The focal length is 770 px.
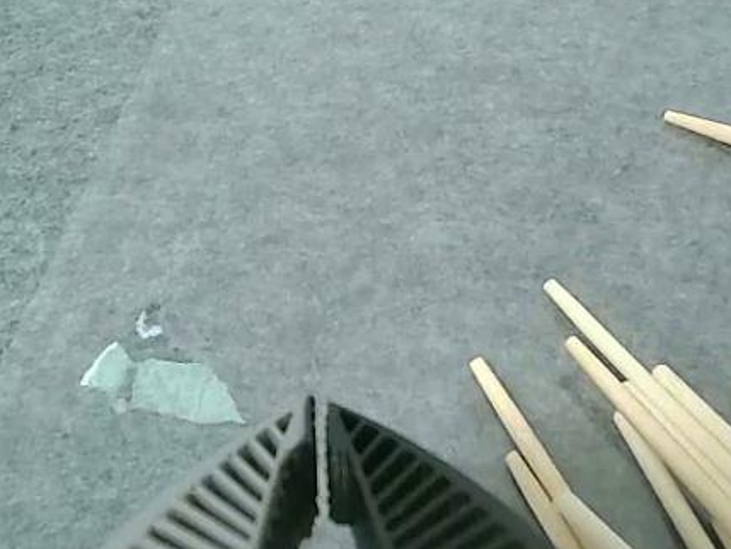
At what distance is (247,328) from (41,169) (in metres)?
0.122

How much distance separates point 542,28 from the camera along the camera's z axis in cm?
31.0

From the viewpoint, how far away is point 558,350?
8.81 inches

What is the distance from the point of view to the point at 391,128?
289mm

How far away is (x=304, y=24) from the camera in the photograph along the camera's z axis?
0.335 metres

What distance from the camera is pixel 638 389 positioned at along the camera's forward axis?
0.209 meters

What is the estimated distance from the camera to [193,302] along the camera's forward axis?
25.4cm

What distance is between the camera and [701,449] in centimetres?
19.5

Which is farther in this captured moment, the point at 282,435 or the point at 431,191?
the point at 431,191

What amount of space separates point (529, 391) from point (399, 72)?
148mm

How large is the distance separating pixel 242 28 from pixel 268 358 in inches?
6.73

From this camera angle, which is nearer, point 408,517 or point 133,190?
point 408,517

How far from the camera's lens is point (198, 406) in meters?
0.230

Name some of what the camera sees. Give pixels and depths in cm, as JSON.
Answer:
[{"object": "chopsticks", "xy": [718, 495], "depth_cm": 18.7}]

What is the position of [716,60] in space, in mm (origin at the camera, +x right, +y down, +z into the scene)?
(129, -79, 285)

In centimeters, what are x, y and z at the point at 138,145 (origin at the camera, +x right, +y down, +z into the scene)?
(-8.9, -5.0, 30.4)

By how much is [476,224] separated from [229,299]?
85 mm

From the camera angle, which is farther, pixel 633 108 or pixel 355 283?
pixel 633 108
